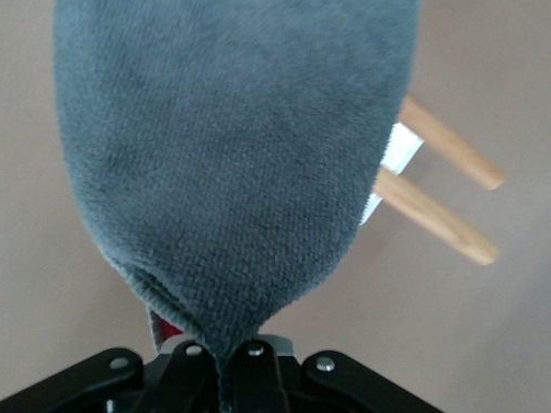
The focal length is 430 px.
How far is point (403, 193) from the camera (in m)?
0.202
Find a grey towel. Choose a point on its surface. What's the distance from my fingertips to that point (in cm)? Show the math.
Where the fingertips would meet: pixel (235, 316), depth ≈ 16.4 cm
Grey towel: pixel (234, 41), depth ≈ 14.7 cm
Forward = object depth - fingertip depth = 14.7 - 16.4 = -1.7 cm
Right of the fingertips ≈ 0.1 cm
Down from the fingertips ≈ -10.2 cm
Total distance = sqrt(forward^2 + right^2 + down^2) = sqrt((-1.7)^2 + 0.1^2 + (-10.2)^2) = 10.3 cm
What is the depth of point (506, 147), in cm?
37.0
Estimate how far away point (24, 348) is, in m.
0.313
